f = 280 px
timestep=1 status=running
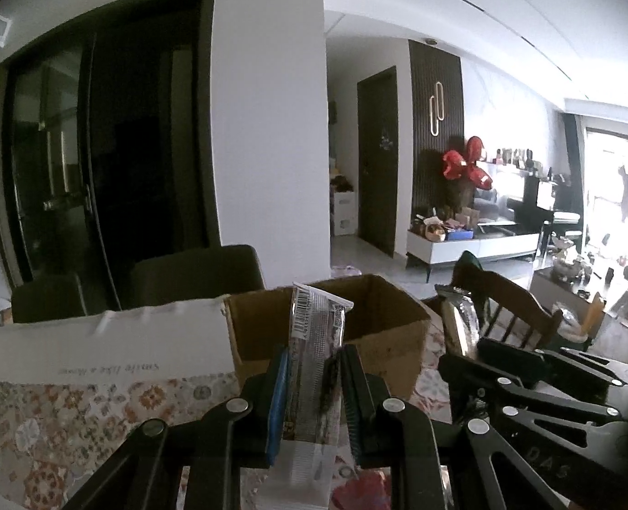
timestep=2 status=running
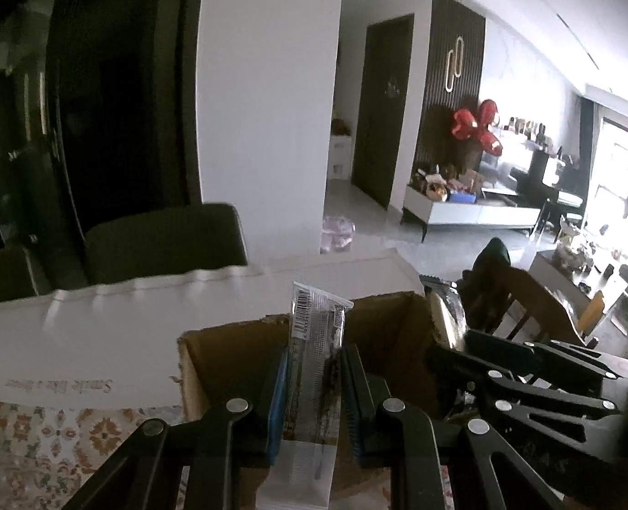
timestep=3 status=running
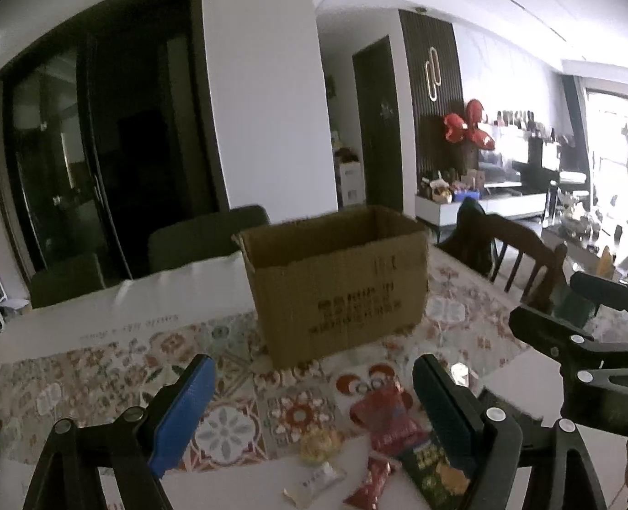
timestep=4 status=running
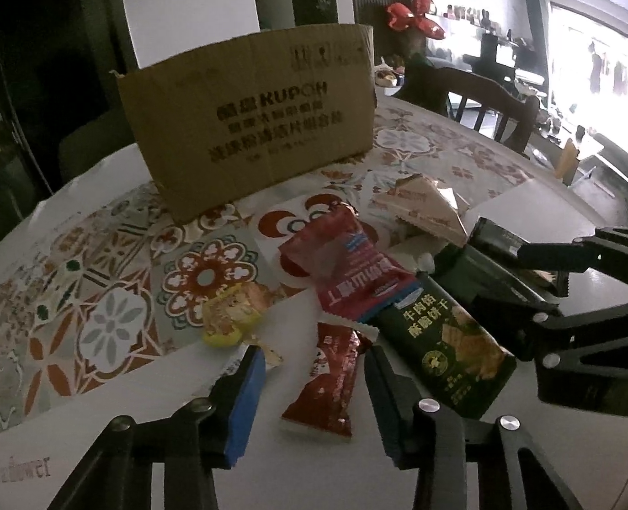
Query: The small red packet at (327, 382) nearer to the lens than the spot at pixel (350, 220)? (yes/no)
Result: yes
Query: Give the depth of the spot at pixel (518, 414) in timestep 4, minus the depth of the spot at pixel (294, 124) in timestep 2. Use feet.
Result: -3.4 feet
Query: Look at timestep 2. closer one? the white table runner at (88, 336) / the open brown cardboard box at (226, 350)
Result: the open brown cardboard box
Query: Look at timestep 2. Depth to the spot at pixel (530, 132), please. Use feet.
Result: about 7.6 feet
